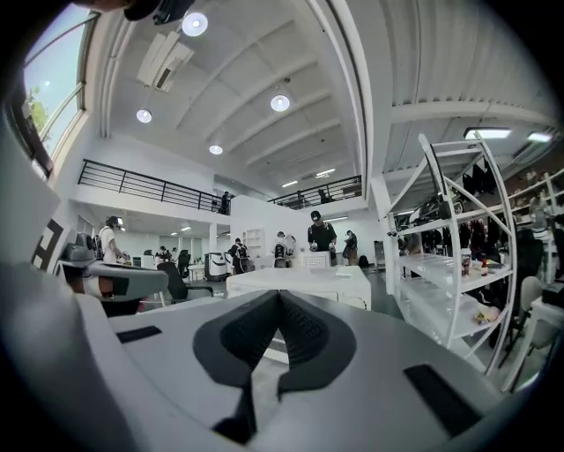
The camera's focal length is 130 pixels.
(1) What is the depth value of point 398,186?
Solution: 2.90 metres
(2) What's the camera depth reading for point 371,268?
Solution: 4.88 metres
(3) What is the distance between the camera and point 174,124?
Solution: 3.69 metres
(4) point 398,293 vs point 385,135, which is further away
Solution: point 398,293
